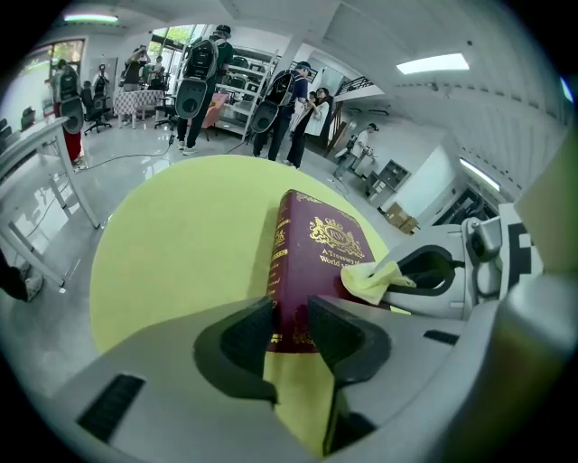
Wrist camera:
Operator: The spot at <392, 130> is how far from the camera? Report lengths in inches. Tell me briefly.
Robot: From the lens, the spot at <392, 130> is about 120.6 inches away.
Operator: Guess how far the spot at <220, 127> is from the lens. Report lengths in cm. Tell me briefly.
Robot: The spot at <220, 127> is at a depth of 226.8 centimeters.
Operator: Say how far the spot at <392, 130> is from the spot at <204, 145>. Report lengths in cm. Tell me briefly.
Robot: Straight-line distance, the spot at <392, 130> to the spot at <204, 145>: 509.7 centimeters.
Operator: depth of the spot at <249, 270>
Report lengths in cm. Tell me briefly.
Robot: The spot at <249, 270> appears at a camera distance of 14.6 centimeters.
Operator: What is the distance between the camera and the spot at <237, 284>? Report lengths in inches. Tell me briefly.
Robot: The depth of the spot at <237, 284> is 5.1 inches.
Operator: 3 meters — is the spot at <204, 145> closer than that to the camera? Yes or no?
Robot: Yes.
